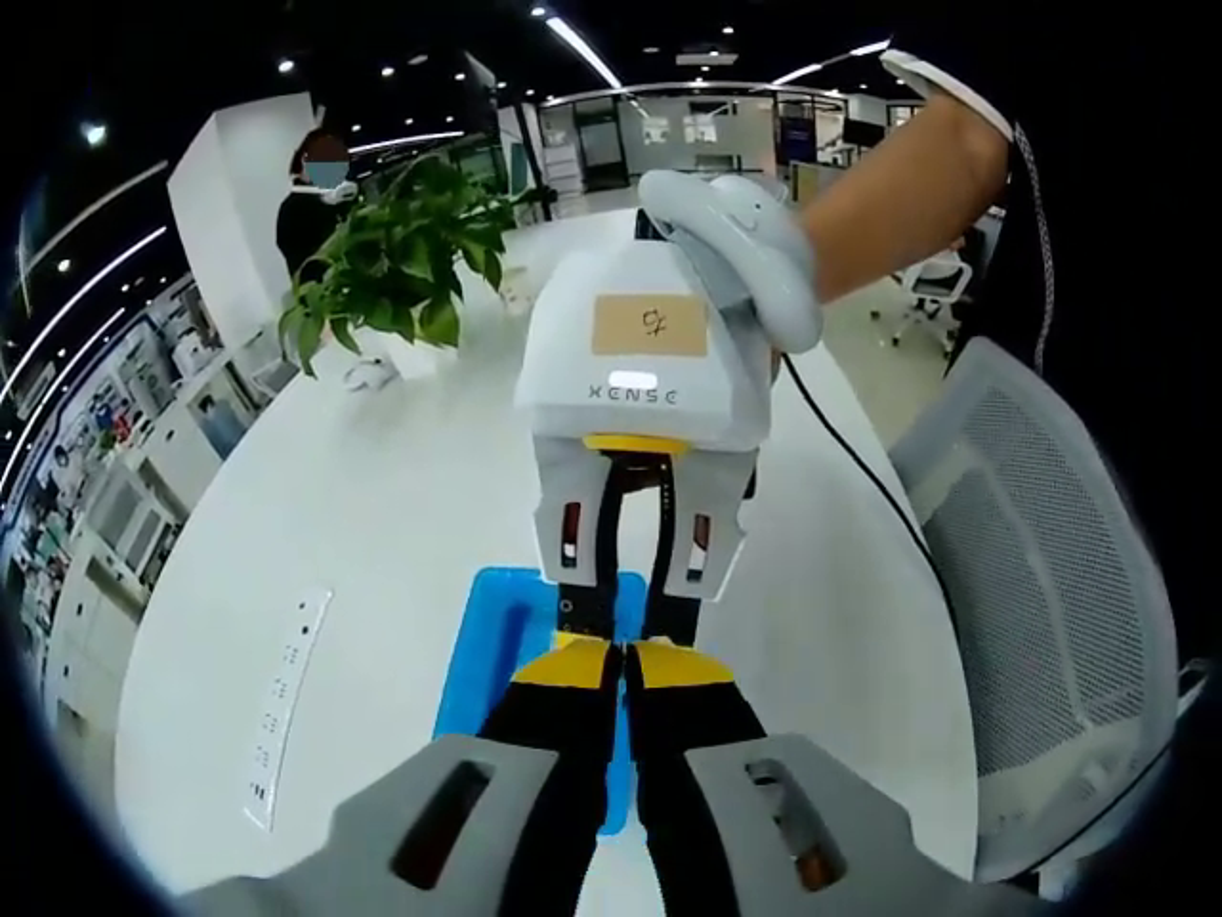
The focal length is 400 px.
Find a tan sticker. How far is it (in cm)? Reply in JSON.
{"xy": [634, 323], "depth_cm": 8.6}
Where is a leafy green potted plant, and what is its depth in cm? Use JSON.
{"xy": [384, 276], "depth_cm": 43.1}
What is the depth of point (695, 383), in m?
0.084
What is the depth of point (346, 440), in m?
0.520
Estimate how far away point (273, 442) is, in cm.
57.5
